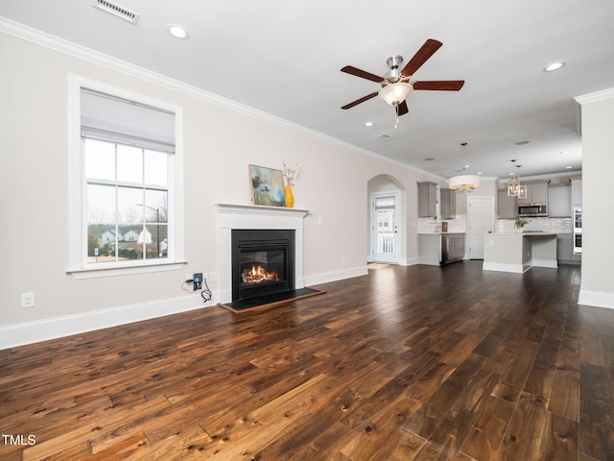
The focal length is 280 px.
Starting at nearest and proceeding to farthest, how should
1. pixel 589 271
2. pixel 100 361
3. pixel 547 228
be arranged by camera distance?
pixel 100 361 → pixel 589 271 → pixel 547 228

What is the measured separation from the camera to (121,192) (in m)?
3.10

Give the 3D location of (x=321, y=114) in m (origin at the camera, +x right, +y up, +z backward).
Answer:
(0.23, 1.79, -4.27)

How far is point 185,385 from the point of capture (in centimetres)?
182

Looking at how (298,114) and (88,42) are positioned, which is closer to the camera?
(88,42)

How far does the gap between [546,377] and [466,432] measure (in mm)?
975

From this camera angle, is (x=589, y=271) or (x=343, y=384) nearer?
(x=343, y=384)

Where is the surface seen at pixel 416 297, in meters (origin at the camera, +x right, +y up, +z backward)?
(1.63, -0.99, -4.11)

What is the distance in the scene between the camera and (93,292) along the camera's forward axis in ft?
9.21

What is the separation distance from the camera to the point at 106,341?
254cm

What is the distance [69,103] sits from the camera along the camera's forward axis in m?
2.69

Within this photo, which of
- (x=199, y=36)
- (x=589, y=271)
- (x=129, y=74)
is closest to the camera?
(x=199, y=36)

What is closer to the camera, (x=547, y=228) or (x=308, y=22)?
(x=308, y=22)

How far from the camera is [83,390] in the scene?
178cm

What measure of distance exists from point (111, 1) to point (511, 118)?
532 cm

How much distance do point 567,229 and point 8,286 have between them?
467 inches

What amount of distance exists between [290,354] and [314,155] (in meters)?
3.72

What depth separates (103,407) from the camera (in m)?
1.60

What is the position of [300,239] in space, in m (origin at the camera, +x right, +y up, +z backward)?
(-0.11, -0.15, -4.69)

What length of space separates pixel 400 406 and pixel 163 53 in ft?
12.0

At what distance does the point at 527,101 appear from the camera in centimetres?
384

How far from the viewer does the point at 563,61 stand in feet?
9.61

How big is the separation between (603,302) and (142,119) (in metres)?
6.11
